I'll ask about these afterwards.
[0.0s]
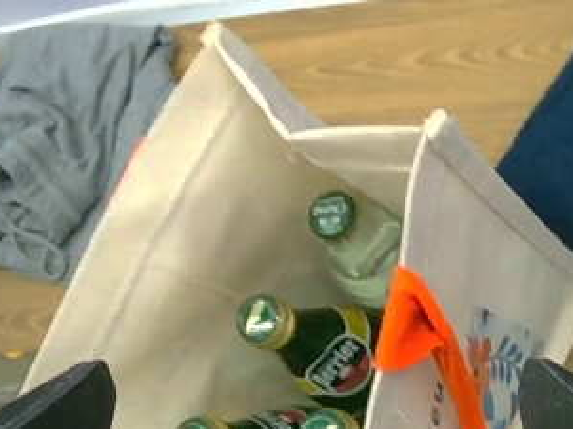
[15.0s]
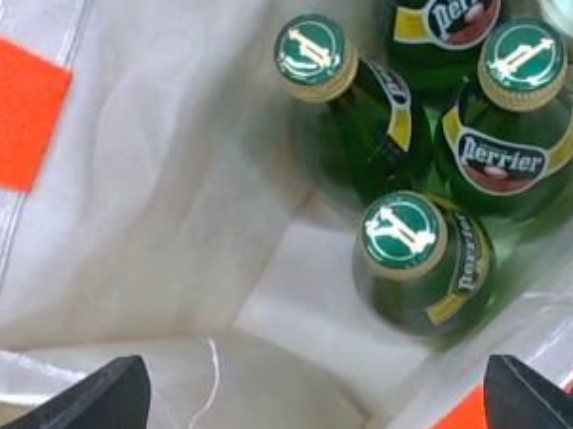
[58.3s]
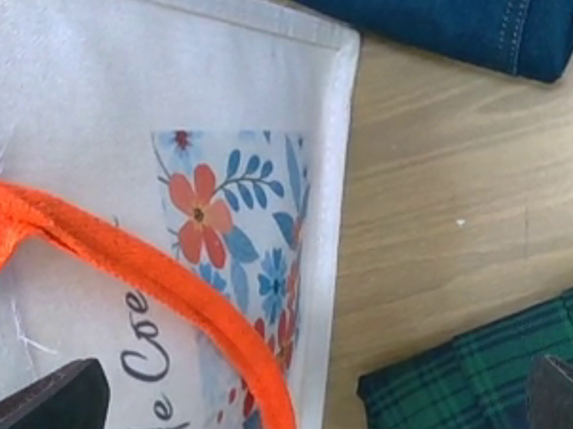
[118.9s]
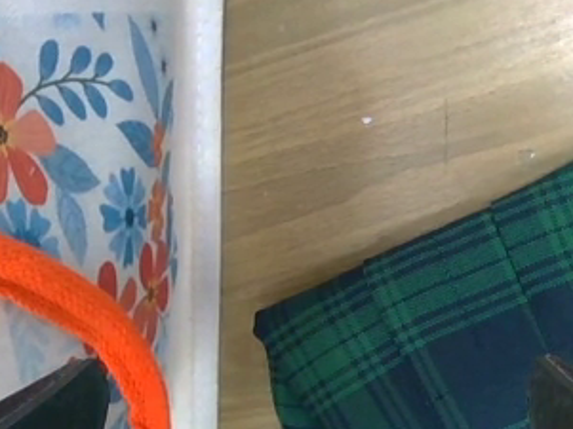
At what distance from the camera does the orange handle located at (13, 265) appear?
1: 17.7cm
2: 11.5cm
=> 1
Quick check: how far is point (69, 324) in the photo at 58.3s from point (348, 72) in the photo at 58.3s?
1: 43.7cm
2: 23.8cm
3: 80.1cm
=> 2
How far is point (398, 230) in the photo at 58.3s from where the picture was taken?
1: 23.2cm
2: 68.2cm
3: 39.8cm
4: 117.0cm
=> 3
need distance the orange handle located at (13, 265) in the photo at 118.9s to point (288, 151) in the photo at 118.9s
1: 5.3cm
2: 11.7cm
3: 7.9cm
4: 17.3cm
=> 4
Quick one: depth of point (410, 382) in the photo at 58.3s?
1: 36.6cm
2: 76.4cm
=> 1
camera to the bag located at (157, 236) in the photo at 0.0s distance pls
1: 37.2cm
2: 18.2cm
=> 1
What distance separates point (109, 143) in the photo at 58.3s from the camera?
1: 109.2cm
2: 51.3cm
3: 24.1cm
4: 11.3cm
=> 3
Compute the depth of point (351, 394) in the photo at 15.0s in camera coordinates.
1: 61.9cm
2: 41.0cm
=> 2
